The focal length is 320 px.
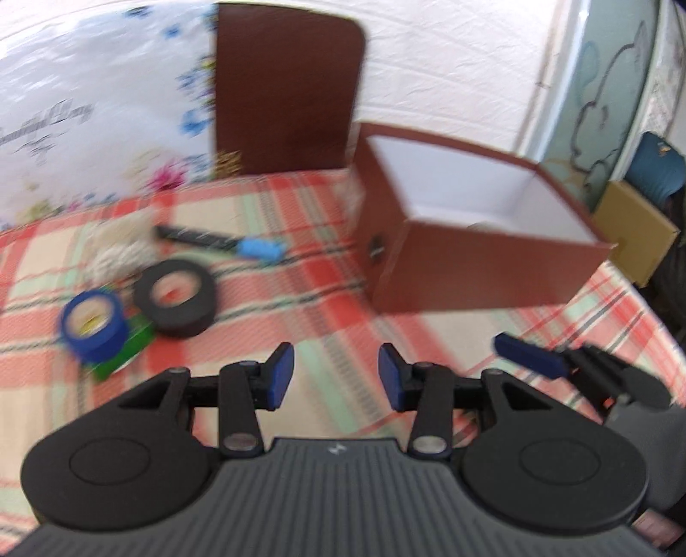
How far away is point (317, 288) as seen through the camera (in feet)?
0.919

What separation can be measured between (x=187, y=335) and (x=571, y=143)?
1.058 metres

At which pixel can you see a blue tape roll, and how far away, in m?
[92,324], 0.169 m

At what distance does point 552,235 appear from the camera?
0.352 meters

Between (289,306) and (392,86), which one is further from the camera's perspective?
(392,86)

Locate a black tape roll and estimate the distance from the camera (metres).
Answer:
(175, 297), 0.226 metres

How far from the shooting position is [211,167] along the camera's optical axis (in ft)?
1.259

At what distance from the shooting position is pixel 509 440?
0.055 meters

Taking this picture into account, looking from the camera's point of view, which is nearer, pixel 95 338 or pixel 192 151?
pixel 95 338

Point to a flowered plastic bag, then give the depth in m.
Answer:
[94, 112], 0.257 m

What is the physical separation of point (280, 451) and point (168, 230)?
0.281 meters

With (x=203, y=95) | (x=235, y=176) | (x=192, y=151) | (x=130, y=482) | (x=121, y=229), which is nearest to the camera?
(x=130, y=482)

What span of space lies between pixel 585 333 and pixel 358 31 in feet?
1.577

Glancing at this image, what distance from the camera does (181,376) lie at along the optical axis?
3.37 inches

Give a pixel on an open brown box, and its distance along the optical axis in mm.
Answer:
[485,274], 246 mm

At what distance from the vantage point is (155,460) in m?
0.050

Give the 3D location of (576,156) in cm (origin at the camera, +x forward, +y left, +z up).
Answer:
(76.5, -78.4, 38.7)

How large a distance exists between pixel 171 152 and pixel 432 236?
32.9 centimetres

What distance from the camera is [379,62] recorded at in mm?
398

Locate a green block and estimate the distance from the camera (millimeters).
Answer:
(129, 347), 189 millimeters

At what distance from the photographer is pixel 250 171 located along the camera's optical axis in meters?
0.415

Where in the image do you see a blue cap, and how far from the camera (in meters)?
(261, 250), 0.286 meters

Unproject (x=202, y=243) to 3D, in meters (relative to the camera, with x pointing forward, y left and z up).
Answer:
(0.284, 0.125, 0.031)
